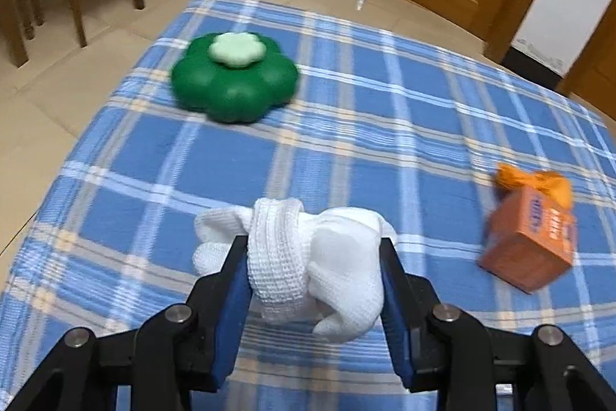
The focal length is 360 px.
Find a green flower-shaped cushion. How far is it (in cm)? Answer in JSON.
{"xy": [230, 95], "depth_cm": 22.9}
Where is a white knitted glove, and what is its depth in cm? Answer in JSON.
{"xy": [310, 264], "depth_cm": 10.3}
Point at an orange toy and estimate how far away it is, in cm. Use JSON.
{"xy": [550, 183], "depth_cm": 22.6}
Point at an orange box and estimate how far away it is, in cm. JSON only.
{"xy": [531, 241], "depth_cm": 17.2}
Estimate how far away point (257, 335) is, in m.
0.157
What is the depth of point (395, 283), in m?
0.089
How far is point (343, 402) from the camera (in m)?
0.141
